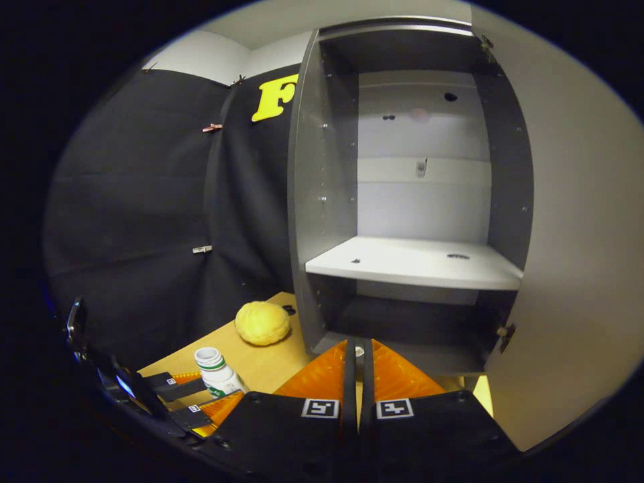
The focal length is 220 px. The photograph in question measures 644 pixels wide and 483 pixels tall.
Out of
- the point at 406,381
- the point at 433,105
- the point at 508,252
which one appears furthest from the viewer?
the point at 433,105

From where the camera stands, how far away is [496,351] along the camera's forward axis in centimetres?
20.7

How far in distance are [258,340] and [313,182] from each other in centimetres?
46.8

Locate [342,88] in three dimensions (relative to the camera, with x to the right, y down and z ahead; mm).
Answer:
(28, -439, 417)

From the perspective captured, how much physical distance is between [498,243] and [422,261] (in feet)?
0.668

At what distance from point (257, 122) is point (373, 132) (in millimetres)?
704

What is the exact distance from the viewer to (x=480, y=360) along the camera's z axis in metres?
0.253

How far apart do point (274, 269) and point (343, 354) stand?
853 millimetres

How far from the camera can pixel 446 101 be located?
41.0cm

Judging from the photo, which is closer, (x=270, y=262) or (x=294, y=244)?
(x=294, y=244)

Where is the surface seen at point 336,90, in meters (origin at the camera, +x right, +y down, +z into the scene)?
(0.012, -0.403, 0.390)

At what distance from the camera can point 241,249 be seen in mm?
992

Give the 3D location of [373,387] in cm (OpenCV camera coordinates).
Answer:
(2.2, 8.3, 8.2)

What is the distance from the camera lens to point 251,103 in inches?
35.79

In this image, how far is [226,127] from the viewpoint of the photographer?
3.204 feet

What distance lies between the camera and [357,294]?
59.4cm

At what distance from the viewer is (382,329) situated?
427 mm

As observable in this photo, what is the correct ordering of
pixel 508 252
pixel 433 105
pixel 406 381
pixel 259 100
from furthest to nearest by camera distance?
pixel 259 100
pixel 433 105
pixel 508 252
pixel 406 381

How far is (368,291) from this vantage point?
0.577 meters

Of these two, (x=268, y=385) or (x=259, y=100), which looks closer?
(x=268, y=385)

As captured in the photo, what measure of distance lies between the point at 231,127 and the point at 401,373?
4.248 ft

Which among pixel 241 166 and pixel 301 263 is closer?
pixel 301 263

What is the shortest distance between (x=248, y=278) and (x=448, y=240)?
2.883ft
